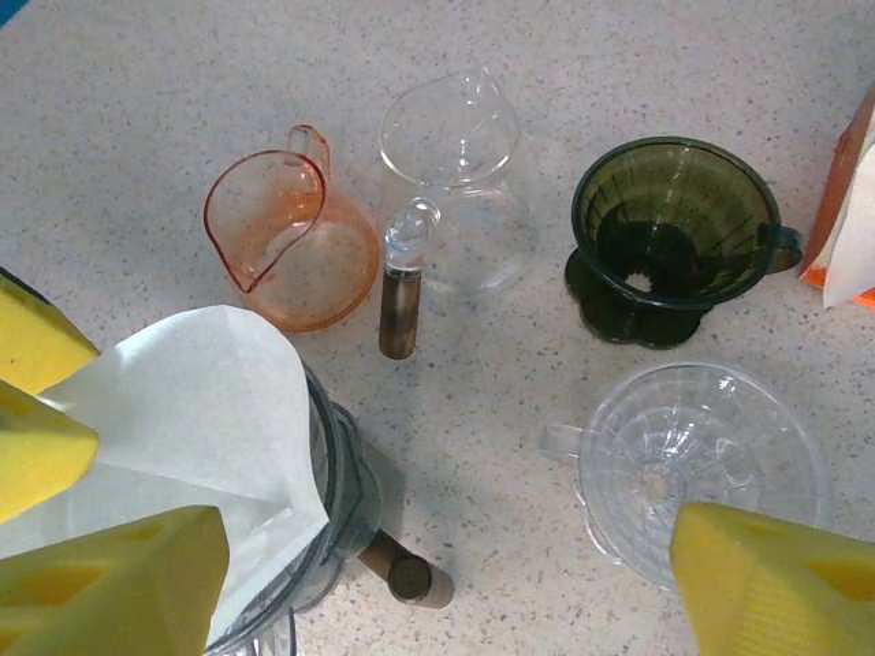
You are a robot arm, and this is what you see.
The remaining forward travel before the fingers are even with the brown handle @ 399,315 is 20.2 cm.
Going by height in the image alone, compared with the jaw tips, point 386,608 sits lower.
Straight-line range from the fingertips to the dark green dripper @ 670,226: 29.3 cm.
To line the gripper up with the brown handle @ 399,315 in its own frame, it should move 2.4 cm to the left and 5.0 cm down.
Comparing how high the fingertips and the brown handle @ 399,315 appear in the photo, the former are lower.
